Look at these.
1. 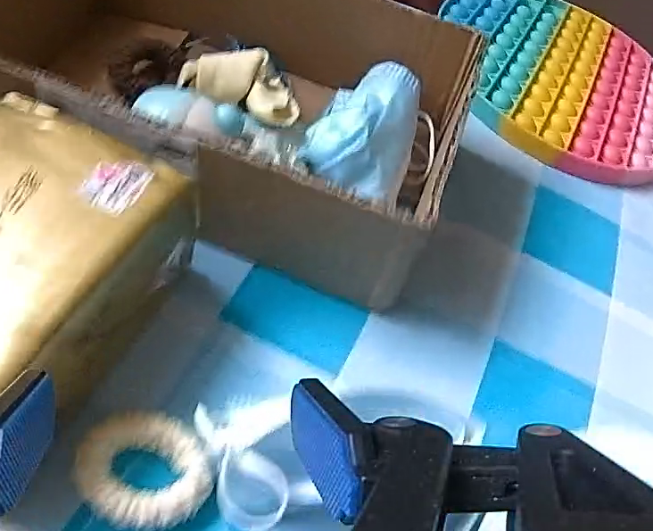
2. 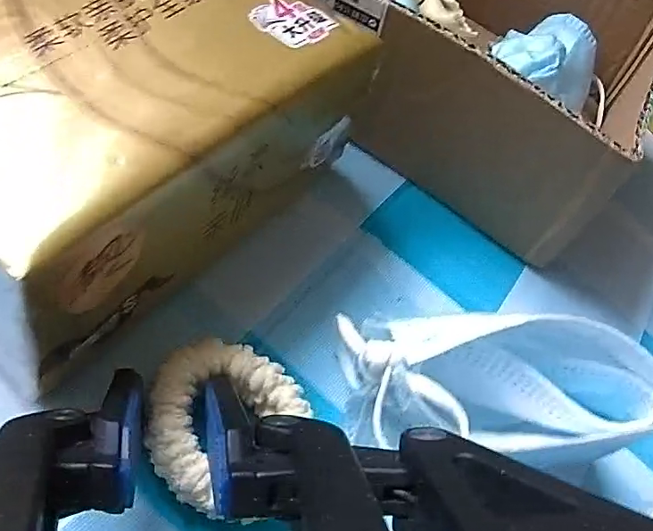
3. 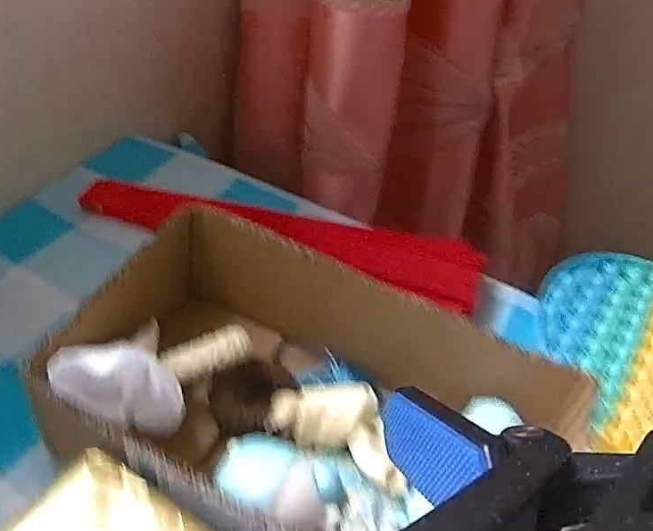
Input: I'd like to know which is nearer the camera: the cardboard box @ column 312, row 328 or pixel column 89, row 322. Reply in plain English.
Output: Pixel column 89, row 322 is nearer the lens.
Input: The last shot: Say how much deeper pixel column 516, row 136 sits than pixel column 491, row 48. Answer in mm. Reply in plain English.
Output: About 317 mm.
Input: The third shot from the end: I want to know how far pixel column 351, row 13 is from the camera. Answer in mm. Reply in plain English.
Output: The camera is 323 mm from pixel column 351, row 13.
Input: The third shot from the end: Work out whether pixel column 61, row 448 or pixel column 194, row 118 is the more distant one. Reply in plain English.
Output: Pixel column 194, row 118 is farther.
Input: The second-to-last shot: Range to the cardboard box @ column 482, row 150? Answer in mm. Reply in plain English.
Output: 216 mm from the camera.
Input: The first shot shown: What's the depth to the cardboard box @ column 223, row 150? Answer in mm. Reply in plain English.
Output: I'd say 237 mm.
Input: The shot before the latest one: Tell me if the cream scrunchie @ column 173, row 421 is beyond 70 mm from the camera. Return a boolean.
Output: True
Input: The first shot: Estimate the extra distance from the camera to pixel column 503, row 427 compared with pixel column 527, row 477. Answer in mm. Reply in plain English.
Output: Roughly 180 mm.
